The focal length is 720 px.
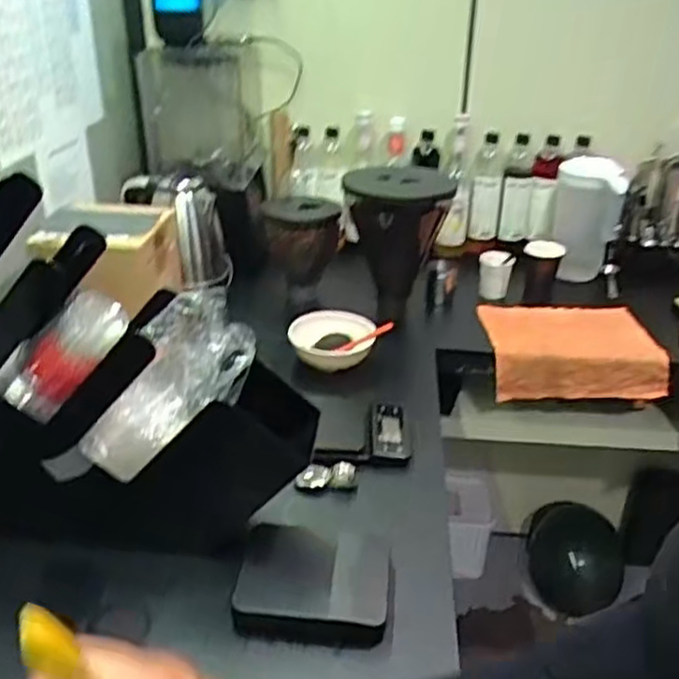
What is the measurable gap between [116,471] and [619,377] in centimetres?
91.0

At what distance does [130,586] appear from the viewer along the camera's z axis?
77.2 cm

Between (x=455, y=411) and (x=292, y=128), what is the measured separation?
26.42 inches

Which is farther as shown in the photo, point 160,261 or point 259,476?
point 160,261

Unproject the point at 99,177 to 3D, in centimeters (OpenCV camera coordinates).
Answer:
(-43.7, -29.5, 130.7)

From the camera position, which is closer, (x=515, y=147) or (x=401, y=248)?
(x=401, y=248)

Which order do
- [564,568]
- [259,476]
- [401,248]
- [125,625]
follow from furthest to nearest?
[564,568]
[401,248]
[259,476]
[125,625]

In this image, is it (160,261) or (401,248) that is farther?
(401,248)

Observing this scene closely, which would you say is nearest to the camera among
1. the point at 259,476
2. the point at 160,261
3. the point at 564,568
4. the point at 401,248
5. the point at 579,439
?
the point at 259,476

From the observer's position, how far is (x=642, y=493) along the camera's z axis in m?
2.00

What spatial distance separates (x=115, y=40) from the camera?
4.269 feet

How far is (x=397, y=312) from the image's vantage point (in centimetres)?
144.6

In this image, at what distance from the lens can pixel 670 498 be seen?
199.9 centimetres

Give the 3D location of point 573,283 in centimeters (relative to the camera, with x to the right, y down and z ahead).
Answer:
(51.5, -12.2, 157.8)

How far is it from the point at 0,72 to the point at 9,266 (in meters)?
0.28

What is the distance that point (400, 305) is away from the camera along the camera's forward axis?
143.8 centimetres

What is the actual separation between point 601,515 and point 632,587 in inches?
10.42

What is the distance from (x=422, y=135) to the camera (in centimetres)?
152.8

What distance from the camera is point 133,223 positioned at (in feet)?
3.63

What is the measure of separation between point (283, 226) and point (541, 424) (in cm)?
67.7

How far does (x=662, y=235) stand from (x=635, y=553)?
96.2cm

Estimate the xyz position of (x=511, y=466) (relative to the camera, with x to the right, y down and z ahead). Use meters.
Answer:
(0.502, 0.371, 2.101)

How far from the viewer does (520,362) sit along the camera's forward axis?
130.2 cm
